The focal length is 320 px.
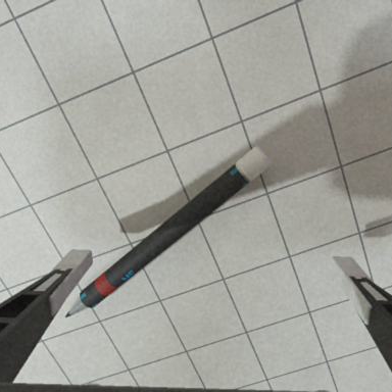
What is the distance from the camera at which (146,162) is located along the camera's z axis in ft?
0.46

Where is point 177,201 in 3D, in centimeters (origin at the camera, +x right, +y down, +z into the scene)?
(-0.8, 0.3, 14.6)

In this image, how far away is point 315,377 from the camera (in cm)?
17.3

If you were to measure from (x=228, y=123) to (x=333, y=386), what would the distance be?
15.6cm

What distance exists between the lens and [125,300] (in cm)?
16.3

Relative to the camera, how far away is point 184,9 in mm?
122

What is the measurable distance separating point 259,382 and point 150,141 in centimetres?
14.4

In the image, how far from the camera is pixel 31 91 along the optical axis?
0.13 metres

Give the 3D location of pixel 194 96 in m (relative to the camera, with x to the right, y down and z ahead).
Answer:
(-0.001, -0.041, 0.132)

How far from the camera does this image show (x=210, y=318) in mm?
164

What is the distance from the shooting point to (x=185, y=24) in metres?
0.12

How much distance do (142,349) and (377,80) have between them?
171 mm

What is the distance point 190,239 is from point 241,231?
0.02 metres

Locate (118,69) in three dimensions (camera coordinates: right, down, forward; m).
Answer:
(-0.031, -0.051, 0.130)

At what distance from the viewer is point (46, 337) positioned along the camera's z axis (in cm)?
17.2

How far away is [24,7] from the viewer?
125mm

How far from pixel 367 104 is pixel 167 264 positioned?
11.4 centimetres

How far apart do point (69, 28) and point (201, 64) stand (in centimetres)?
5.3
